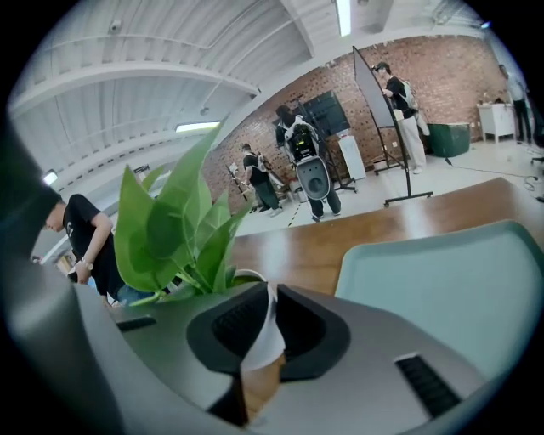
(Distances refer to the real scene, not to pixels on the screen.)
(1) Between point (236, 148) and point (355, 131), what's the distance?
Solution: roughly 3.09 metres
(2) camera to point (184, 109) distance pls
Solution: roughly 1.84 metres
(3) Depth reading at point (239, 187)?
Solution: roughly 4.11 metres
